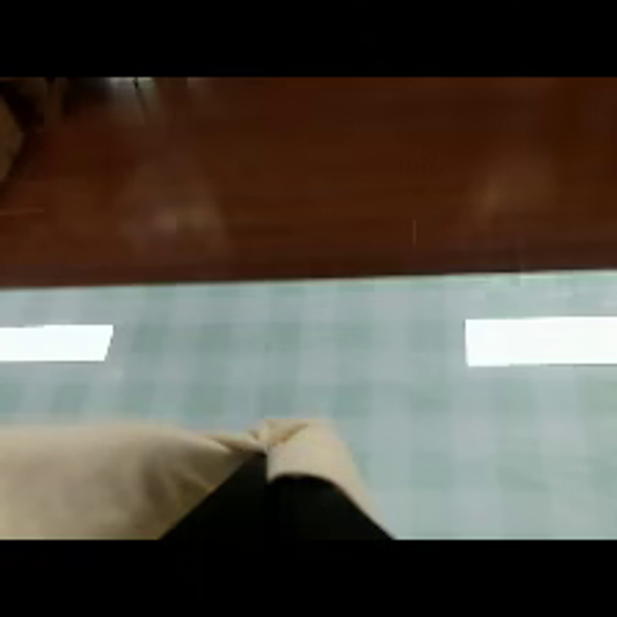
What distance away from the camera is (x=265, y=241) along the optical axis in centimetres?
172.3

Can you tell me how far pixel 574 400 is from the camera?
1.847ft

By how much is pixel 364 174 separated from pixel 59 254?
905 mm

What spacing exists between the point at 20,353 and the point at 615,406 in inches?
23.17

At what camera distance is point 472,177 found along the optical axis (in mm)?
1713

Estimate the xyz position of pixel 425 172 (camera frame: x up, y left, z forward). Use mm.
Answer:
(475, -438, 1756)

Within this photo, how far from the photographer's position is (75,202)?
193.8 cm

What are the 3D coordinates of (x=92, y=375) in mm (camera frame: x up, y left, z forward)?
(-35, 184, 662)

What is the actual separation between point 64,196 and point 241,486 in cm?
196.4

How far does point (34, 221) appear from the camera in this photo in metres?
1.92

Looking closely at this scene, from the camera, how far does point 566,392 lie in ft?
1.87

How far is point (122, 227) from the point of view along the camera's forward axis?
1846 mm

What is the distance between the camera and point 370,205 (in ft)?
5.67

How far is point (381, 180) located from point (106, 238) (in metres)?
0.80

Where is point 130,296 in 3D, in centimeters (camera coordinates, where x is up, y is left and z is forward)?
(5.3, 15.6, 72.1)

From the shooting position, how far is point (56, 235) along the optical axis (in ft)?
6.12

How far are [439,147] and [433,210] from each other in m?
0.25

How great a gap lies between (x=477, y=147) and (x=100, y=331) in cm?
143.1
